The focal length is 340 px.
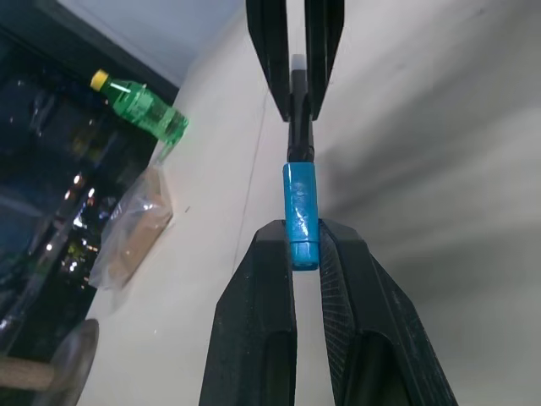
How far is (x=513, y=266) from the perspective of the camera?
0.119m

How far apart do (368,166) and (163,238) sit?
317 millimetres

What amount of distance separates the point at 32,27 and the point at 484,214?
46.81 inches

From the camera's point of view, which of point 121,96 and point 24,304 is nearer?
point 121,96

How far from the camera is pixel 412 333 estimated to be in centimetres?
6.2

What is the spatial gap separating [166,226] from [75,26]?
856mm

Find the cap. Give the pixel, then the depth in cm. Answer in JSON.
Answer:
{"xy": [302, 216], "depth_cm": 10.3}

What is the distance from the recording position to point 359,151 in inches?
8.29

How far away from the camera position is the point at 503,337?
0.367 feet

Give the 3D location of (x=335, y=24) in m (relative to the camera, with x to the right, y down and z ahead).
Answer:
(0.025, -0.072, 0.130)

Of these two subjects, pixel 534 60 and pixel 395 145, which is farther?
pixel 395 145

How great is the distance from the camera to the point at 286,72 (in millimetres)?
136

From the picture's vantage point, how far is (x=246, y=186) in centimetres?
31.9

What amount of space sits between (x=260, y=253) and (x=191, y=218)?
0.329 meters

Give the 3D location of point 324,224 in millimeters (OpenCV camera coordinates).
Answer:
(16, 5, 101)

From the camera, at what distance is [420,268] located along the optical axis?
0.145 m

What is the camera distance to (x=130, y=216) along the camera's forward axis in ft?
1.479

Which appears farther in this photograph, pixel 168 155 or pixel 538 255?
pixel 168 155
